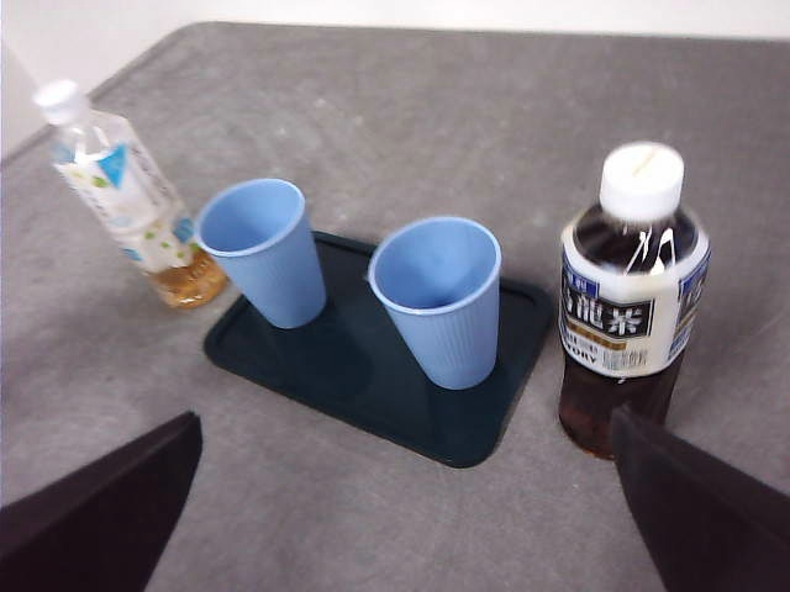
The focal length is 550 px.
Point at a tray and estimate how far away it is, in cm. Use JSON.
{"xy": [347, 364], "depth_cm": 43.4}
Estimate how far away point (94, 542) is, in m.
0.088
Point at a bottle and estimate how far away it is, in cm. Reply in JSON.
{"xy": [635, 252], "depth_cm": 24.2}
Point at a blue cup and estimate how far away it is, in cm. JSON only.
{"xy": [253, 227], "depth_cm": 45.3}
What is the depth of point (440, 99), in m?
0.657
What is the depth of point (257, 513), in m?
0.375
